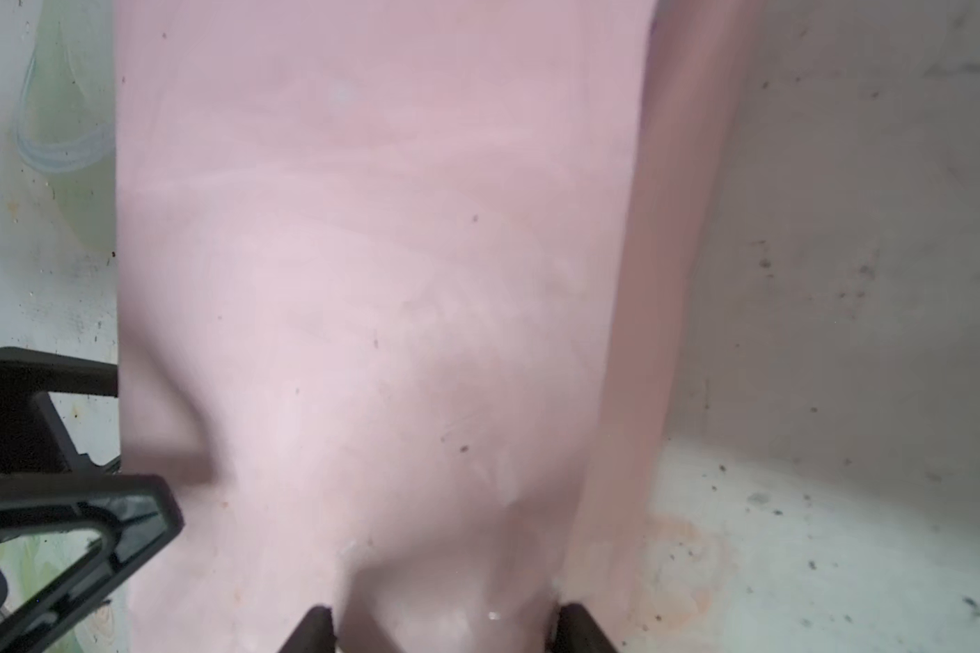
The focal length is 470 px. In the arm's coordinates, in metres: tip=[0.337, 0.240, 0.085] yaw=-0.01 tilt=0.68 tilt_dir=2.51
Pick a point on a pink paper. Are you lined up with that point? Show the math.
Pink paper: at (380, 86)
Spot straight below the gripper: (559, 510)
Gap right in the picture ≈ -0.005 m
Gap up in the picture ≈ 0.096 m
Picture right, in the arm's axes = (cos(yaw), sin(yaw)) = (cos(-0.01), sin(-0.01)) = (1.000, -0.010)
Picture up, in the arm's axes = (-sin(yaw), cos(yaw)) = (0.010, 1.000)
Move = gap right × picture right + gap up × picture up = -0.005 × (1.000, -0.010) + 0.096 × (0.010, 1.000) = (-0.004, 0.096) m
New position = tip + move = (0.337, 0.240) + (-0.004, 0.096) = (0.333, 0.336) m
Length of the move = √((-0.004)² + 0.096²) = 0.096 m
Lined up (within 0.02 m)? 0.096 ≥ 0.02, so no
